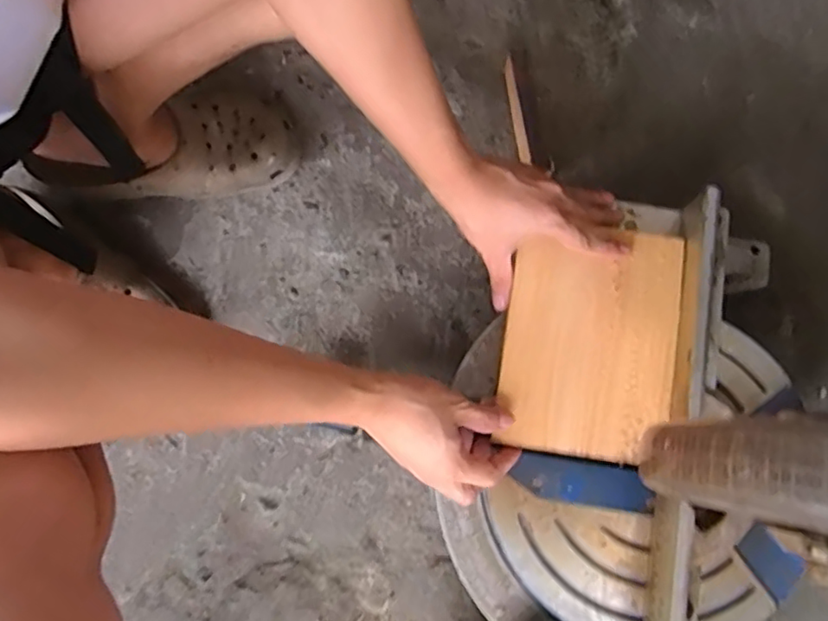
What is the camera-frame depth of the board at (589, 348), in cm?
54.1
